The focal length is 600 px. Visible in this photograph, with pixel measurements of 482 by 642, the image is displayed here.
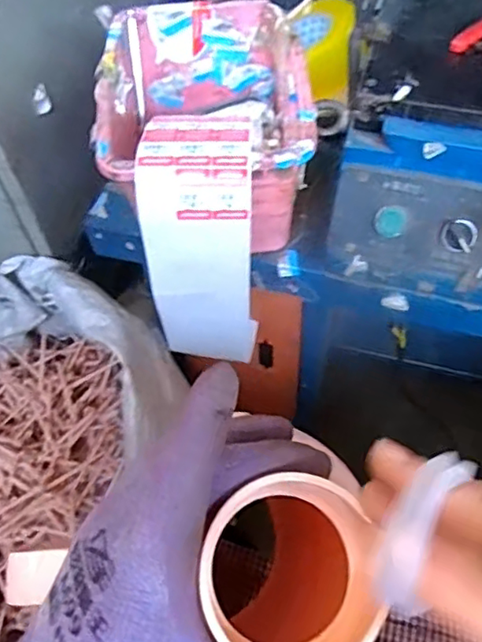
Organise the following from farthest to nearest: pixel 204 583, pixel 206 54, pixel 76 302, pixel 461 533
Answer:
1. pixel 76 302
2. pixel 206 54
3. pixel 204 583
4. pixel 461 533

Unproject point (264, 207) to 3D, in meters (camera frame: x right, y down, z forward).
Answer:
(0.020, -0.099, 0.518)

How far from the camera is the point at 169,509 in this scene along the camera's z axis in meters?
0.210

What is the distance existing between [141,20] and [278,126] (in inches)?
6.38

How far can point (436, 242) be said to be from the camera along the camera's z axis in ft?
1.692

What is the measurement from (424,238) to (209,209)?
19.1 cm

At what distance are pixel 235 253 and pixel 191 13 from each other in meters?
0.237

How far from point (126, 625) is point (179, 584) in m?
0.022

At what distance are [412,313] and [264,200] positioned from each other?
20.14 inches

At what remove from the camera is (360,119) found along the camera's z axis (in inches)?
19.48

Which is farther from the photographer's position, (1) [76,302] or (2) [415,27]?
(1) [76,302]

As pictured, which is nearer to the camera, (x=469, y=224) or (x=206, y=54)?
(x=469, y=224)

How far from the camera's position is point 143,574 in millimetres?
213

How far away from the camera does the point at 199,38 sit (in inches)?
22.63

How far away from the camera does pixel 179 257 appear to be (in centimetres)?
50.9

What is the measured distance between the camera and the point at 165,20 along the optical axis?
0.559 meters

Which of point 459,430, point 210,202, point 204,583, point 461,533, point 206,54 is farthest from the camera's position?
point 459,430

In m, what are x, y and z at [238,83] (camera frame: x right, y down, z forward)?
(-0.003, -0.247, 0.619)

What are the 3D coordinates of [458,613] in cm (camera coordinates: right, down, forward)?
(5.1, 6.8, 14.1)

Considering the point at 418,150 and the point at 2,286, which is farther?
the point at 2,286

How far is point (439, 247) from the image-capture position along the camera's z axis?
0.518m

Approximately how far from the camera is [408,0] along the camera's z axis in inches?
20.84

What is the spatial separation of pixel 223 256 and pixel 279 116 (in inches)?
7.13
